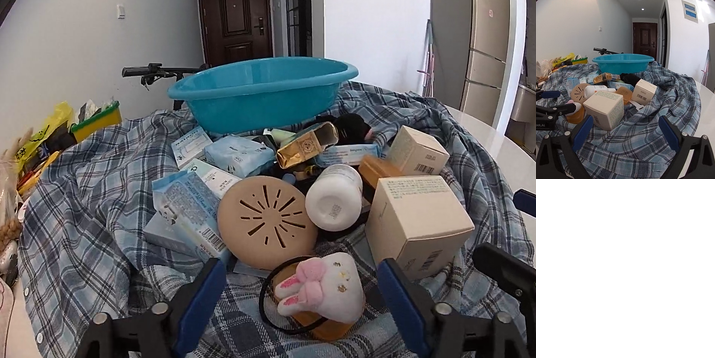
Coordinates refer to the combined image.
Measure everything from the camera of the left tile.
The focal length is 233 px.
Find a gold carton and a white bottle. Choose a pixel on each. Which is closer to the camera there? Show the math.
Gold carton: at (307, 147), depth ~ 19.9 cm
White bottle: at (334, 197), depth ~ 15.1 cm
Compare the depths: 15.1 < 19.9
Answer: white bottle
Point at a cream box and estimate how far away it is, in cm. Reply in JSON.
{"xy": [415, 219], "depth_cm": 13.0}
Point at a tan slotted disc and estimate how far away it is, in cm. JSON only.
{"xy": [264, 223], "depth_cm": 17.4}
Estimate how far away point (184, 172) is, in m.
0.182
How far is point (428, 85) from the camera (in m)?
1.506
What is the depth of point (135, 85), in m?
1.034
